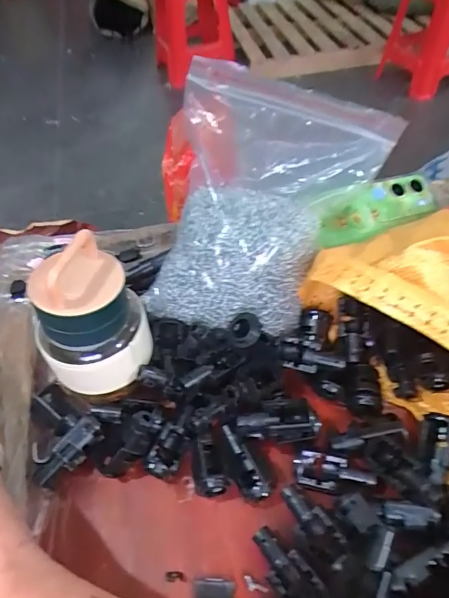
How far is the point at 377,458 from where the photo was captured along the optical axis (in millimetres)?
293

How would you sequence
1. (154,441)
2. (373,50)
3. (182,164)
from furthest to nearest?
(373,50)
(182,164)
(154,441)

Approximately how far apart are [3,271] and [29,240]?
4.3 cm

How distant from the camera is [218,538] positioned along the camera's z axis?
27.2 cm

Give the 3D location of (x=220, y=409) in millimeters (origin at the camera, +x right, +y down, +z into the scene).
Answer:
(-3, 81, 302)

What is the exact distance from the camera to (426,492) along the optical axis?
25.2 centimetres

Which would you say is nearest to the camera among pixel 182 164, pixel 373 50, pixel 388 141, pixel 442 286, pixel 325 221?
pixel 442 286

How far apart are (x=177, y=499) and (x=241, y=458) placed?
53 millimetres

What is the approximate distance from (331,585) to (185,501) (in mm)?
105

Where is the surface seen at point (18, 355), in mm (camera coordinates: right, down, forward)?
(-172, 47, 343)

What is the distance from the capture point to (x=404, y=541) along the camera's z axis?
26.0cm

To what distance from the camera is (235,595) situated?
0.821ft

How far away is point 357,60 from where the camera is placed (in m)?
2.091

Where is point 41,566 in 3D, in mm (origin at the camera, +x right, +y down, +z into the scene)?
(-91, 133, 205)

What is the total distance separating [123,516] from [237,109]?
11.95 inches

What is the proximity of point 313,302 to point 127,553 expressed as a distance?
236 millimetres

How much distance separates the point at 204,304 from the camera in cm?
32.5

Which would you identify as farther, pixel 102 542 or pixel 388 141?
pixel 388 141

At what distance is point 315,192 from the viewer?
1.089 feet

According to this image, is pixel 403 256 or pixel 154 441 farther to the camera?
pixel 154 441

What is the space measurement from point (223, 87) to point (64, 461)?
0.941 ft

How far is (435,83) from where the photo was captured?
69.17 inches

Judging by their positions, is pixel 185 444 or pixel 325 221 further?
pixel 325 221
